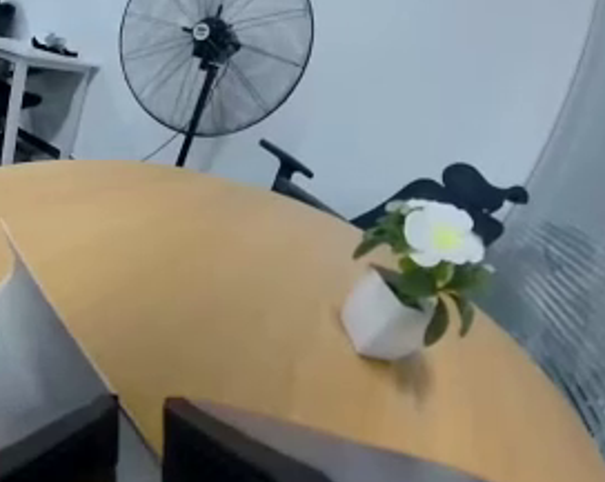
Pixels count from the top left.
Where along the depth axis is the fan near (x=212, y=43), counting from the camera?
about 1.16 metres

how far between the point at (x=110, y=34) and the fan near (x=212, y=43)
about 1.01 metres

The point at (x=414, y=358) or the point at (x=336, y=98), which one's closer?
the point at (x=414, y=358)

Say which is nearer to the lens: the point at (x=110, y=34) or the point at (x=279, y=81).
the point at (x=279, y=81)

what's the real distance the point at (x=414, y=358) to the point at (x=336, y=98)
about 1.40 metres

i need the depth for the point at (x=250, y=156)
about 1.70 metres

